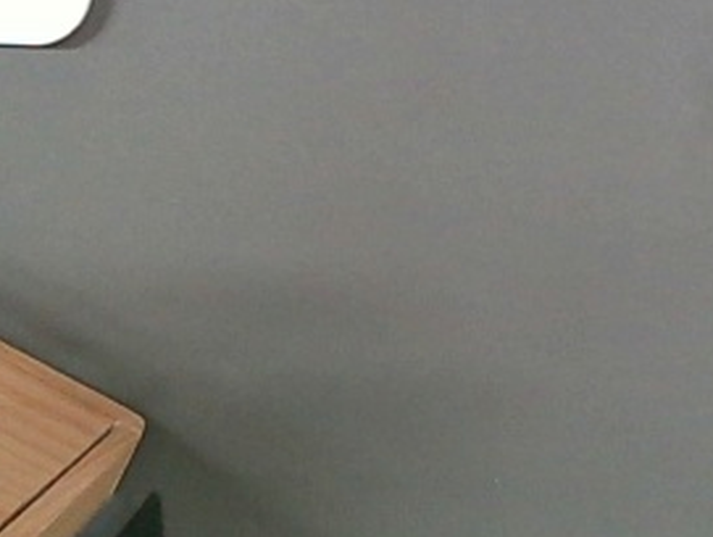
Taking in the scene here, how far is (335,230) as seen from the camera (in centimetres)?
60.6

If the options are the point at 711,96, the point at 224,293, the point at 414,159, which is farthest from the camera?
the point at 224,293

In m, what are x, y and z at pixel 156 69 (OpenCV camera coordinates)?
(-0.114, -0.116, 0.601)

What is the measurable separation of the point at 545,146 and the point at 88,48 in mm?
270

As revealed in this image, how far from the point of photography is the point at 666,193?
1.844 ft

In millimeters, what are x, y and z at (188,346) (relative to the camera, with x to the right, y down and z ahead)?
(-99, 45, 643)

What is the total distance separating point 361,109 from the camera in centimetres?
58.3

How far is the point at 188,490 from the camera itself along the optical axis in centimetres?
66.9

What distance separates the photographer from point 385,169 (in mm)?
590

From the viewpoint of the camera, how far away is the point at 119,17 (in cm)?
59.6

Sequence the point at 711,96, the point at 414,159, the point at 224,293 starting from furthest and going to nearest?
the point at 224,293 → the point at 414,159 → the point at 711,96

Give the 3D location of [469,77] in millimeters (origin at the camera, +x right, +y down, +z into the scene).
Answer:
(64, -108, 566)

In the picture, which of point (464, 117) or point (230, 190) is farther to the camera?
point (230, 190)

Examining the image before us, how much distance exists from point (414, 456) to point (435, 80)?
230mm

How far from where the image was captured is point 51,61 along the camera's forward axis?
2.006 ft

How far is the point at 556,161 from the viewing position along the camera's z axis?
57.0 centimetres

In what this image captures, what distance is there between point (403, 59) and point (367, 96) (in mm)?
30

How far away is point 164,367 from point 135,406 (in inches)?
1.29

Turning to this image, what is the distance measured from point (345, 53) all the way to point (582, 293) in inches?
7.67

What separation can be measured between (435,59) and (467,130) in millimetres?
44

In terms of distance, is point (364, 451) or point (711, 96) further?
point (364, 451)

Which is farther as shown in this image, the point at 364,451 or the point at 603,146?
the point at 364,451

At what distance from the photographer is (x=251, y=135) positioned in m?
0.600
